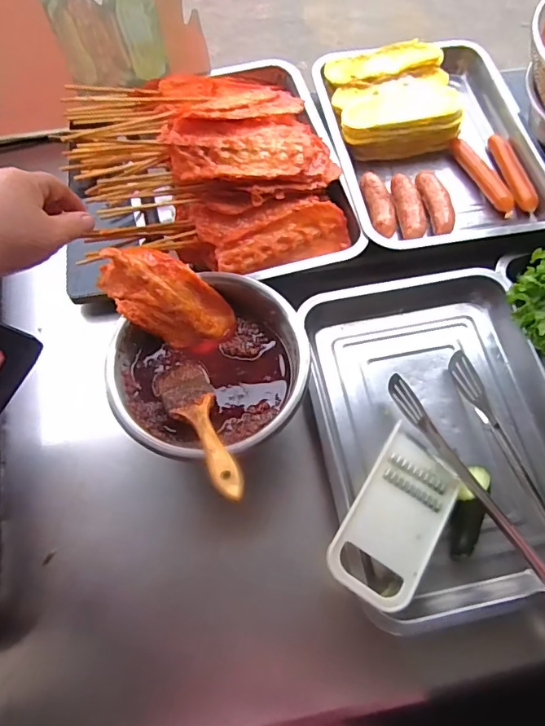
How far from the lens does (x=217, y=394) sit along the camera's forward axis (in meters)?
0.513

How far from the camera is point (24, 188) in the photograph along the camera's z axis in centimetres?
35.3

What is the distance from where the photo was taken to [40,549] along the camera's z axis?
0.508m

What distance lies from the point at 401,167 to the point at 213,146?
286 mm

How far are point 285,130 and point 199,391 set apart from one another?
313 millimetres

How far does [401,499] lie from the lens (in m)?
0.476

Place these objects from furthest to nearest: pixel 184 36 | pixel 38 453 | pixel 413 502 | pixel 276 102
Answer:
pixel 184 36 > pixel 276 102 > pixel 38 453 > pixel 413 502

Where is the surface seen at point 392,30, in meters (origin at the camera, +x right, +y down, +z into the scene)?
(0.570, -1.579, 2.365)

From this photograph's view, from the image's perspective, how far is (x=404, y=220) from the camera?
0.600 metres

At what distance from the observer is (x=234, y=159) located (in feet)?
1.774

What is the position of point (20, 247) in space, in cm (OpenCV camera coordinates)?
(-16.9, -7.8, 34.2)

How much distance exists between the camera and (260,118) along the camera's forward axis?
0.573m

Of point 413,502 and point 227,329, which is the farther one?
point 227,329

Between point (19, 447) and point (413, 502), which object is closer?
point (413, 502)

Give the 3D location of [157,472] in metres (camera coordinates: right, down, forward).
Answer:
(-0.122, 0.117, 0.540)

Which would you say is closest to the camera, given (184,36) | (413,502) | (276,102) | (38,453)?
(413,502)

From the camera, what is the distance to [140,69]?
69.4 centimetres

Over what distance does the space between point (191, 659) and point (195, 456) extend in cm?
20.4

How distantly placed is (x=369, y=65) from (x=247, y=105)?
0.746ft

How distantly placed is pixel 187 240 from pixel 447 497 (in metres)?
0.383

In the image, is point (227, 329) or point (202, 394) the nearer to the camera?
point (202, 394)

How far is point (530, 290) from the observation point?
0.548m

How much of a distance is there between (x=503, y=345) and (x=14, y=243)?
504mm
